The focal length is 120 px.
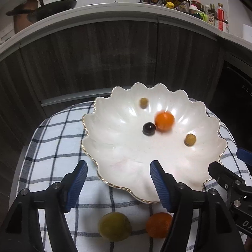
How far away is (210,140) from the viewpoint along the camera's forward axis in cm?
20.9

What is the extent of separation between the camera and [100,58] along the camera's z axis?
42.0 cm

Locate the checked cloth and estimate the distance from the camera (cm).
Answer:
(52, 155), 22.4 cm

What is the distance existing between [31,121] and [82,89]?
15.98 inches

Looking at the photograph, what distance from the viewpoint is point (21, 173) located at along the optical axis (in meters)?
0.176

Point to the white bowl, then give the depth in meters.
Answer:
(116, 155), 0.224 meters

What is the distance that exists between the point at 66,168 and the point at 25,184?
0.367ft

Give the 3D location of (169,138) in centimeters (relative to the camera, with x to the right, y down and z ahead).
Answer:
(9.9, 2.7, 25.8)

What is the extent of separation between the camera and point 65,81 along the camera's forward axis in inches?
18.16

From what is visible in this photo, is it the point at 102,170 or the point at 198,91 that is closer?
the point at 102,170

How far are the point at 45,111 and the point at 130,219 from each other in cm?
64.0

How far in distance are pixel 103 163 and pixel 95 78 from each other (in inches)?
16.50

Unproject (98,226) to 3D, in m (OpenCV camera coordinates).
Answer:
(-0.034, 0.134, 0.114)

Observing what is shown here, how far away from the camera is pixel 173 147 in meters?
0.241

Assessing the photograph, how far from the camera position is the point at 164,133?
0.879 feet

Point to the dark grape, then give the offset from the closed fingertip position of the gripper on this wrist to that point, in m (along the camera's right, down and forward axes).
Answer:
[149,129], offset (0.058, -0.035, 0.123)

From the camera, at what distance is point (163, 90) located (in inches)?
11.91

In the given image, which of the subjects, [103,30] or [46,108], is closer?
[103,30]

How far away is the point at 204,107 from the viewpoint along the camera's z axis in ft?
0.803

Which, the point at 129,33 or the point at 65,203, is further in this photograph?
the point at 129,33

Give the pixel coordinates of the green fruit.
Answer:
[114, 226]
